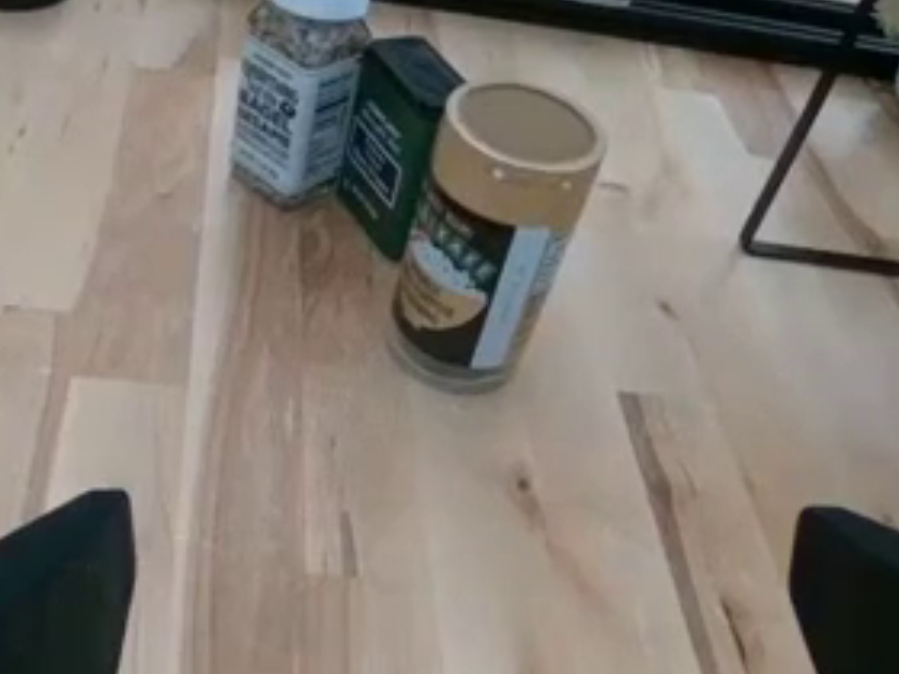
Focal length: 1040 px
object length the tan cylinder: 119 millimeters.
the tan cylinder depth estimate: 367 millimeters.
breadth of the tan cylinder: 55 millimeters.
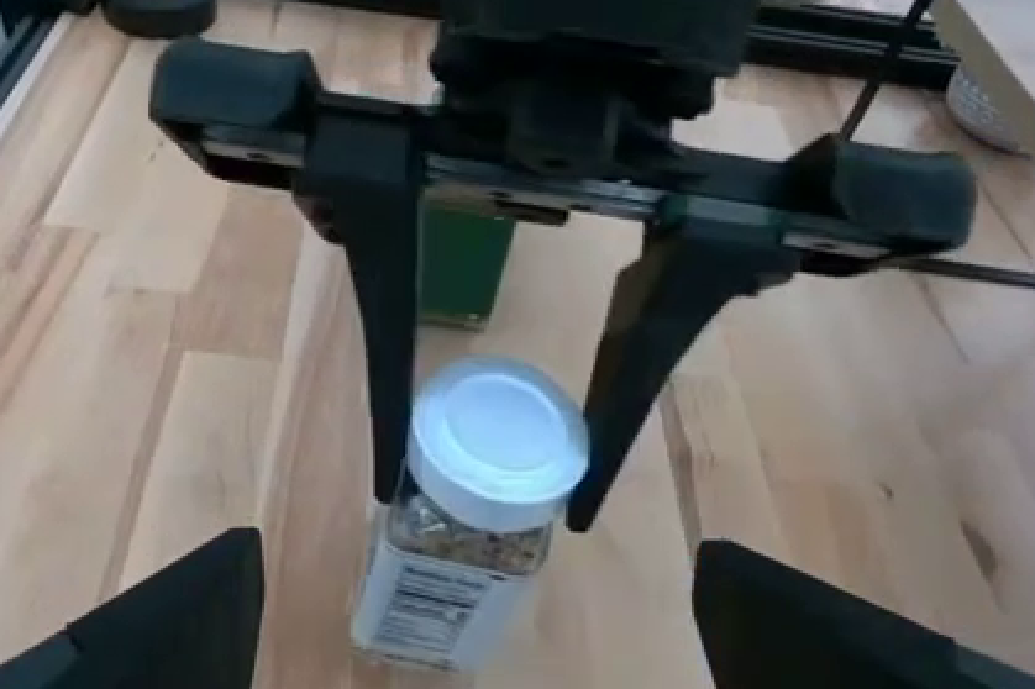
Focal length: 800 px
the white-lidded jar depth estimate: 188 millimeters.
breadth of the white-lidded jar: 40 millimeters.
